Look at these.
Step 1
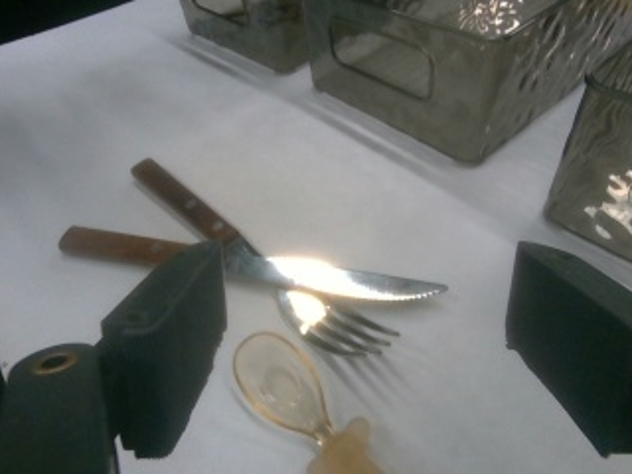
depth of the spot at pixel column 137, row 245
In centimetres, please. 22.7 cm.
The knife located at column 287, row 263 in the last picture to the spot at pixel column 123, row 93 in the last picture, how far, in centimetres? Just about 24.5 cm.
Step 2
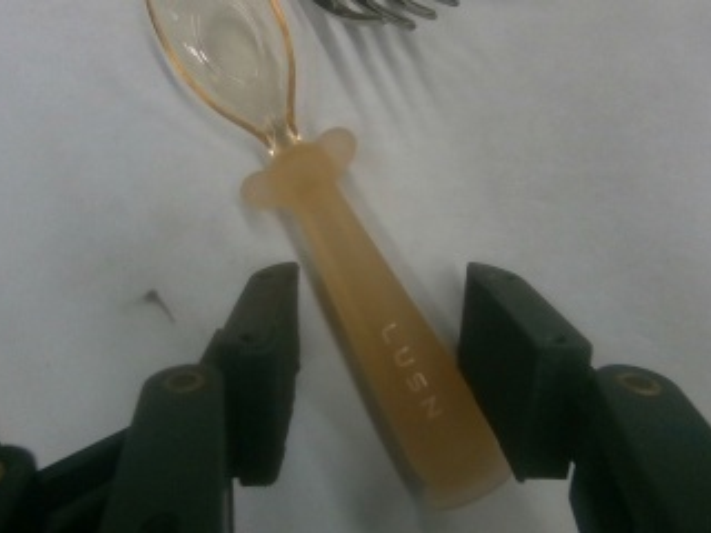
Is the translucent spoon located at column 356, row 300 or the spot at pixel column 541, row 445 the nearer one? It's the spot at pixel column 541, row 445.
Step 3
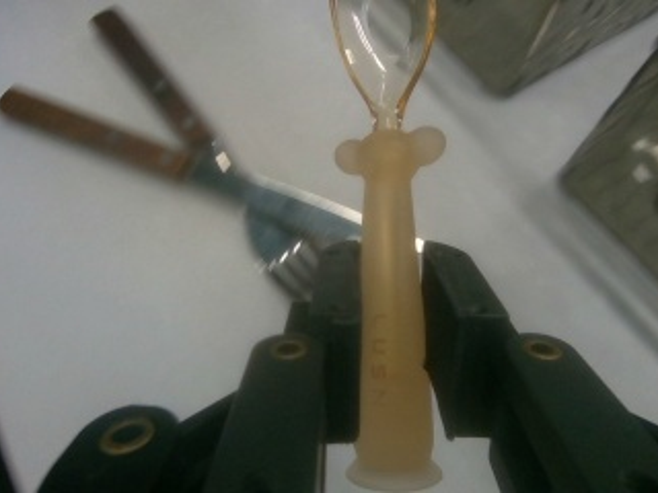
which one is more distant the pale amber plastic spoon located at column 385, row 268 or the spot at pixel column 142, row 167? The spot at pixel column 142, row 167 lies farther out.
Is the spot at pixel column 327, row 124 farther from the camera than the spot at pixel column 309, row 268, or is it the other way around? The spot at pixel column 327, row 124 lies farther out.
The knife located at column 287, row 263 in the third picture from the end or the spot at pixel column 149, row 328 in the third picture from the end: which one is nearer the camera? That would be the spot at pixel column 149, row 328 in the third picture from the end.
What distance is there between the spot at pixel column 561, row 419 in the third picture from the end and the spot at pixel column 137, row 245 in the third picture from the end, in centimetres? roughly 20.8 cm
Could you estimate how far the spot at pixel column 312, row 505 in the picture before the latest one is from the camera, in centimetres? Approximately 10.9 cm.
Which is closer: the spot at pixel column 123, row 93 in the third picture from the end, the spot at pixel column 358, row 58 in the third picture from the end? That's the spot at pixel column 358, row 58 in the third picture from the end.
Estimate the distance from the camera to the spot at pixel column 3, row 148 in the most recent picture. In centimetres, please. About 21.3 cm from the camera.
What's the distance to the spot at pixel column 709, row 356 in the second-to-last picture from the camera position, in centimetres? It's 11.4 cm away.
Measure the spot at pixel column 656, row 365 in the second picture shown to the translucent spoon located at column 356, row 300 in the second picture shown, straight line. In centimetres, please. 7.1 cm
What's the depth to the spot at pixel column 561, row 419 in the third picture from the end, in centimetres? About 15.6 cm.
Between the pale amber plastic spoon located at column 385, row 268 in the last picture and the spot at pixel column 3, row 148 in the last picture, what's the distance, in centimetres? My estimate is 21.2 cm.
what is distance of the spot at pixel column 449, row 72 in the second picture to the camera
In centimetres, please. Roughly 11.9 cm from the viewpoint.
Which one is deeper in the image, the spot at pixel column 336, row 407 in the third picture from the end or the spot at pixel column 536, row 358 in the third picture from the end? The spot at pixel column 336, row 407 in the third picture from the end, I'd say.
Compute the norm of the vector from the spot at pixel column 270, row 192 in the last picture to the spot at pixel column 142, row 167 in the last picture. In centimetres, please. About 5.5 cm, straight-line.
